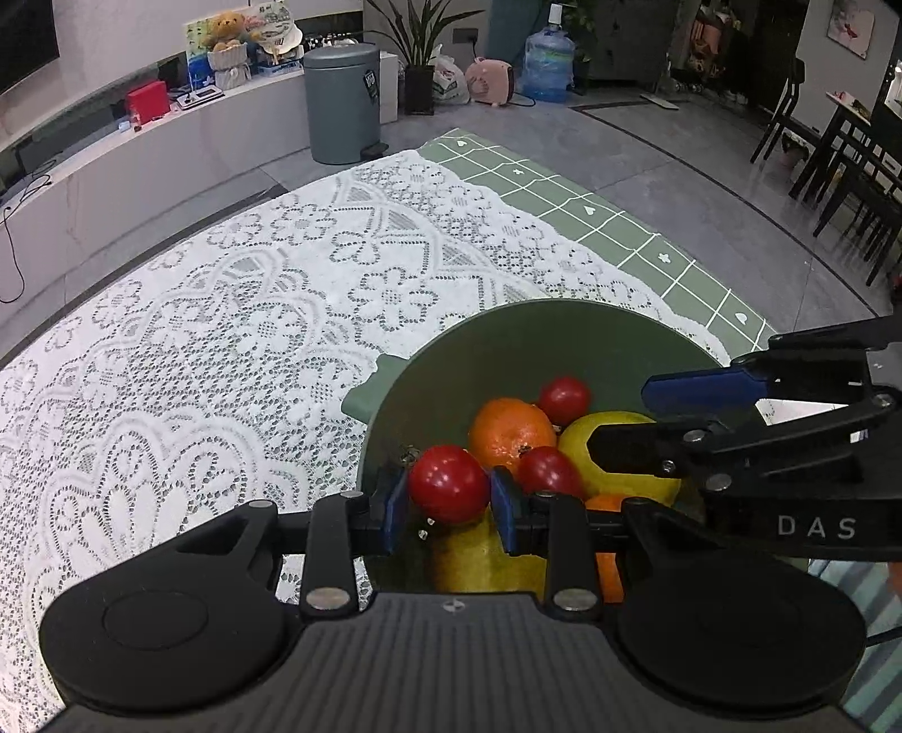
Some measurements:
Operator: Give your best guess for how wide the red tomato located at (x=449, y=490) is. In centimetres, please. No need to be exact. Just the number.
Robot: 3
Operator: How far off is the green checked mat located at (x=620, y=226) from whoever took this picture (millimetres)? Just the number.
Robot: 402
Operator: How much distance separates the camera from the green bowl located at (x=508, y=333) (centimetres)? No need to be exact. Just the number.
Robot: 21
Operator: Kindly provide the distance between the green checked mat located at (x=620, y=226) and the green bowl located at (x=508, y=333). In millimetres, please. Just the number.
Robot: 283
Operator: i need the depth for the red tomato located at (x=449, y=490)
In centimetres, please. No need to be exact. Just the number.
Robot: 14
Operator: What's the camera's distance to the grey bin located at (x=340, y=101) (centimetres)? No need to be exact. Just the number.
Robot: 108
